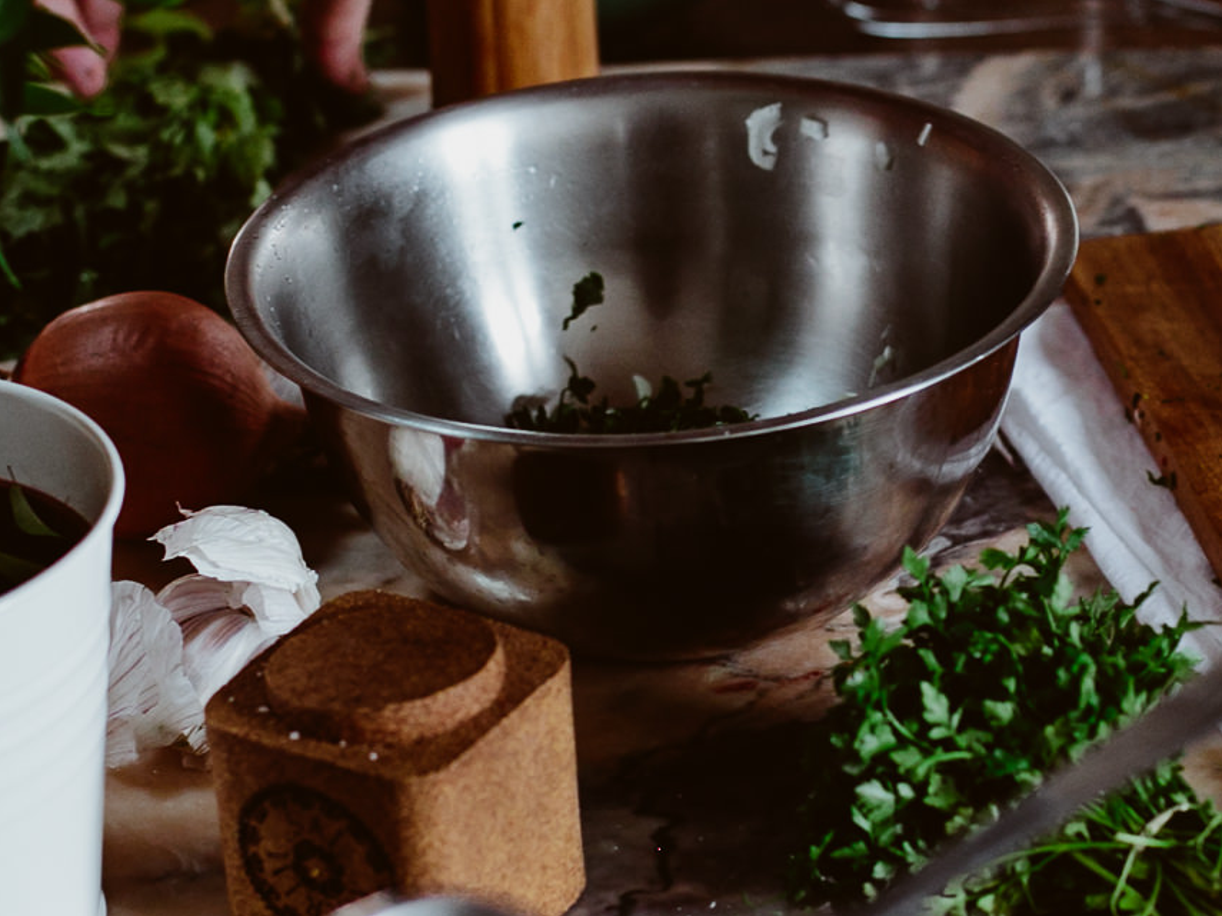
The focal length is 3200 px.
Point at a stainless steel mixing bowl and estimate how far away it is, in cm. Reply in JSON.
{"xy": [696, 280], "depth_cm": 95.0}
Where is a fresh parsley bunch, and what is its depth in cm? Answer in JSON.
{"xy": [1019, 723], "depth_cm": 76.7}
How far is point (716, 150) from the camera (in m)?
0.934
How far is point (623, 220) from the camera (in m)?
0.942
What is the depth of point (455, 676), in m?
0.729
